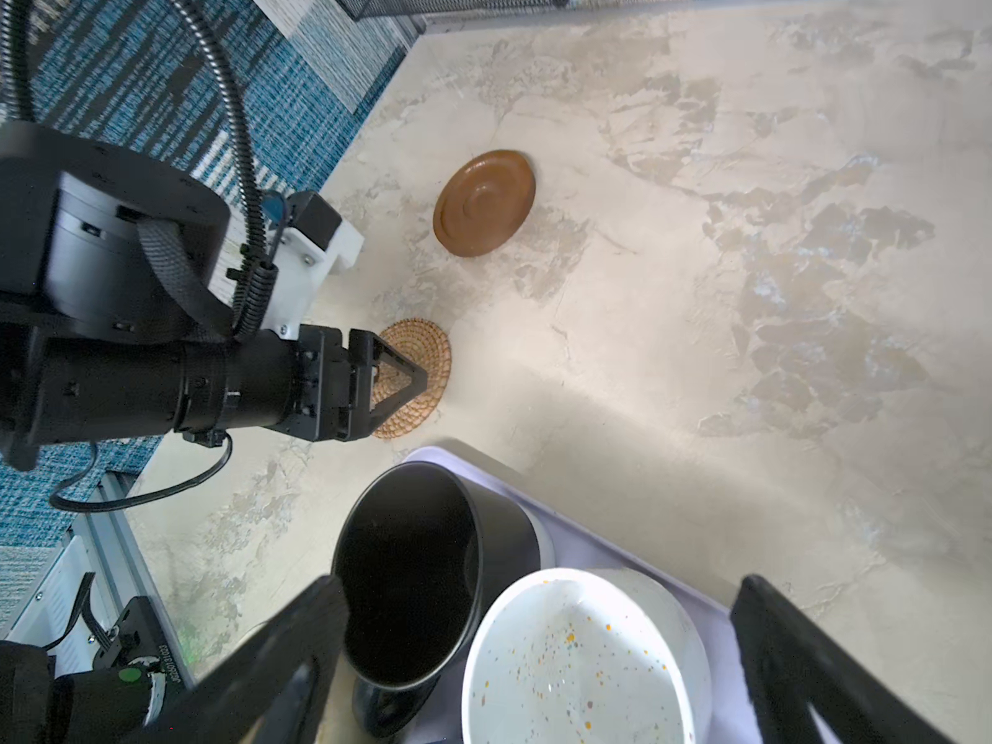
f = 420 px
does the gripper need to shift left to line up with the speckled white cup at (585, 658)
Yes or no?
No
What is the fingertip distance to the black cup at (411, 566) (inches)? Number only.
7.0
in gripper frame, up/down to the speckled white cup at (585, 658) (inches)?
6.2 down
